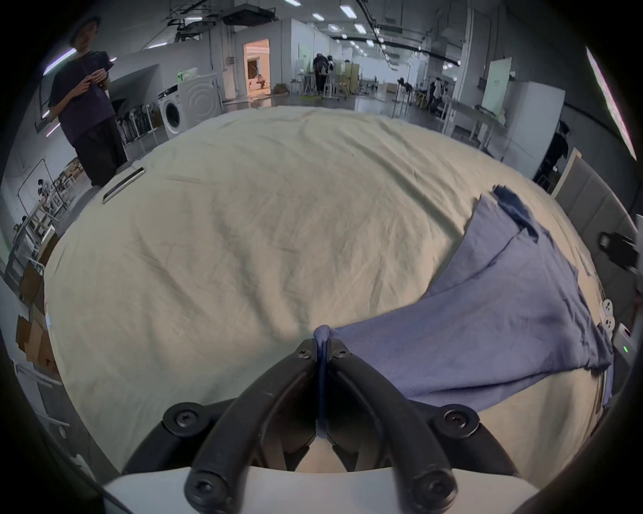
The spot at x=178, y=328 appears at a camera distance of 5.2 in.
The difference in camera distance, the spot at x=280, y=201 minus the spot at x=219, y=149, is -5.1 in.
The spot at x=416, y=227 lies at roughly 8.4 in from the camera.
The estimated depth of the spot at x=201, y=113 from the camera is 59.0 in.
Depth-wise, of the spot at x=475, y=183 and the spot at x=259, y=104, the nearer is the spot at x=475, y=183.
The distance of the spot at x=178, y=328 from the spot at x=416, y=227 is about 10.9 in.
